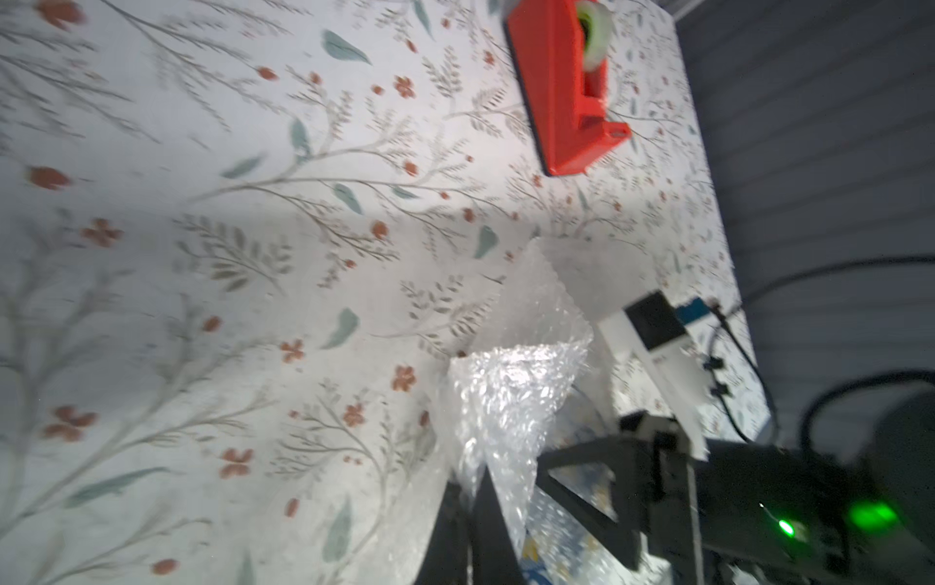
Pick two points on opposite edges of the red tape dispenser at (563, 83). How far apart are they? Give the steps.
True size ≈ 7.6 cm
Edges: (523, 91), (606, 76)
Size in pixels = √((606 − 523)² + (91 − 76)²) = 84 px
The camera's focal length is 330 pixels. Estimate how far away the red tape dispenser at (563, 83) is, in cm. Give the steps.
Distance from the camera = focal length × true size / size in pixels = 330 × 7.6 / 84 = 29.9 cm
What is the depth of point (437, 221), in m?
0.25
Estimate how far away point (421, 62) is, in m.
0.26
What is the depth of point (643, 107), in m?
0.48
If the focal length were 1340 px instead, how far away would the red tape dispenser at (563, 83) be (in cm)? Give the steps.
Distance from the camera = focal length × true size / size in pixels = 1340 × 7.6 / 84 = 121.2 cm
